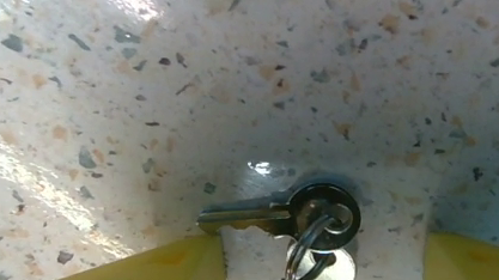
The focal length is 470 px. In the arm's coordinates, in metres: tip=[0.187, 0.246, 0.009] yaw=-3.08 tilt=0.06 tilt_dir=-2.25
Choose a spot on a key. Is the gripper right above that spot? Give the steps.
Key: pixel (284, 213)
Spot straight below the gripper: (323, 255)
Offset right in the picture ≈ -0.007 m
Offset up in the picture ≈ 0.011 m
Picture right, in the arm's axes = (cos(yaw), sin(yaw)) = (cos(-3.08), sin(-3.08)) = (-0.998, -0.062)
Picture up, in the arm's axes = (-sin(yaw), cos(yaw)) = (0.062, -0.998)
Move = offset right · picture right + offset up · picture up = -0.007 · (-0.998, -0.062) + 0.011 · (0.062, -0.998) = (0.008, -0.011) m
Target = tip + move = (0.187, 0.246) + (0.008, -0.011) = (0.195, 0.235) m
Distance to move = √(0.008² + (-0.011)²) = 0.014 m
Lined up (within 0.02 m)? 0.014 < 0.02, so yes
